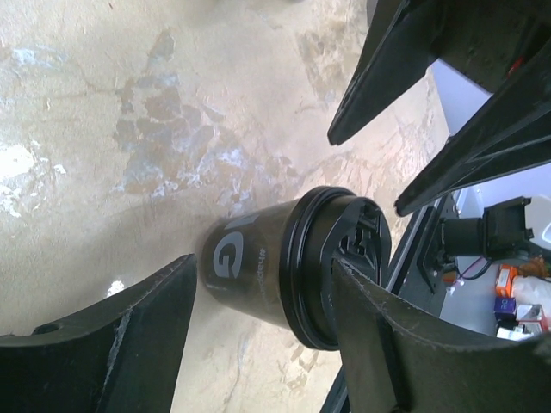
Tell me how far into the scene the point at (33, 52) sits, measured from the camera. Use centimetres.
Estimated at 17.2 cm.

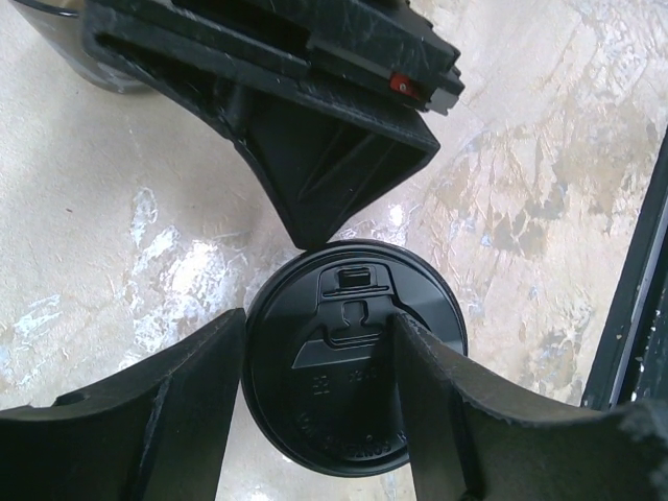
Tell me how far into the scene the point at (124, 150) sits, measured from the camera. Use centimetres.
Estimated at 23.0 cm.

